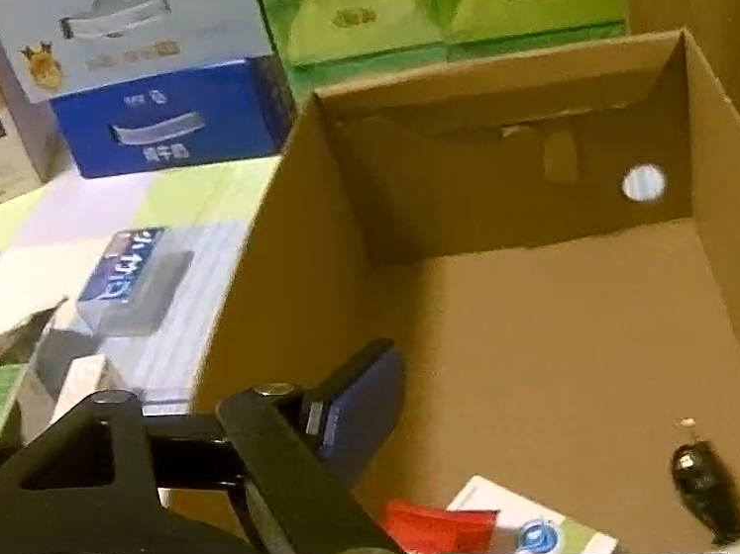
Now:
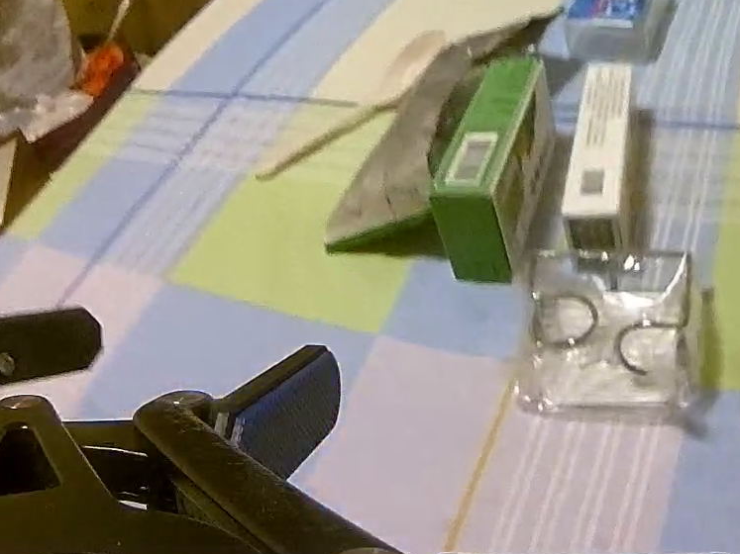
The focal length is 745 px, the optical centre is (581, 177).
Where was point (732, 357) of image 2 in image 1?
out of view
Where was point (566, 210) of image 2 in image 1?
hidden
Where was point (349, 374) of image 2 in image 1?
out of view
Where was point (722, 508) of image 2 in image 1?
out of view
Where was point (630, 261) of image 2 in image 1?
out of view
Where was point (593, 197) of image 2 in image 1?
hidden
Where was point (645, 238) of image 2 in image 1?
hidden
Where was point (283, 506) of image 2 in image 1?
on the gripper
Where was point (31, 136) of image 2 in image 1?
out of view
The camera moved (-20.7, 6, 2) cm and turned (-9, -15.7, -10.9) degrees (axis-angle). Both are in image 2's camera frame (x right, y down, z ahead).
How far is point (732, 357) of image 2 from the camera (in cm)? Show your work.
Match in image 1: out of view, so can't triangulate
Depth by eye ~ 30.0 cm
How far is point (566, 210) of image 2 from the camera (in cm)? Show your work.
Match in image 1: hidden, so can't triangulate
Depth by eye ~ 32.7 cm
